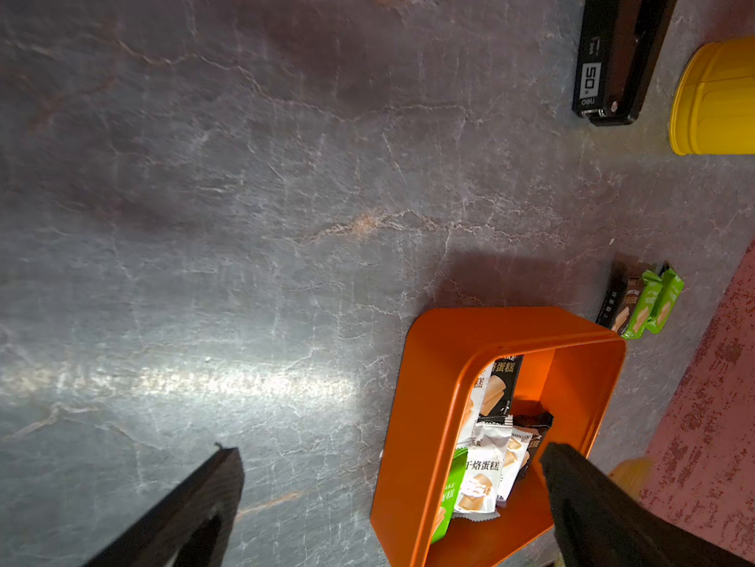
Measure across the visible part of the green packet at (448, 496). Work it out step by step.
Actual size: about 7.7 cm
Endpoints: (435, 541), (464, 447)
Size in pixels = sqrt((464 - 435)^2 + (541 - 447)^2) = 98 px
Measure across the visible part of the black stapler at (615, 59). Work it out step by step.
Actual size: about 4.9 cm
Endpoints: (578, 54), (655, 65)
Size in pixels = sqrt((655 - 578)^2 + (65 - 54)^2) = 78 px
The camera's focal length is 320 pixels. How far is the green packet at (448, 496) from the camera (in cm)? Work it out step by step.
Depth = focal length * actual size / size in pixels = 320 * 7.7 / 98 = 25.1 cm
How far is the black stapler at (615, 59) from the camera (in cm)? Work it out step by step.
Depth = focal length * actual size / size in pixels = 320 * 4.9 / 78 = 20.1 cm
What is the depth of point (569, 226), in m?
0.27
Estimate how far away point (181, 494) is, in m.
0.07
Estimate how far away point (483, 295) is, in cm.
24.3
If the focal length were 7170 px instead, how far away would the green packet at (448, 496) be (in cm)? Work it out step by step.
Depth = focal length * actual size / size in pixels = 7170 * 7.7 / 98 = 563.4 cm
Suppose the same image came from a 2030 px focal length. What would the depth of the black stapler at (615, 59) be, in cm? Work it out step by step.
Depth = focal length * actual size / size in pixels = 2030 * 4.9 / 78 = 127.5 cm
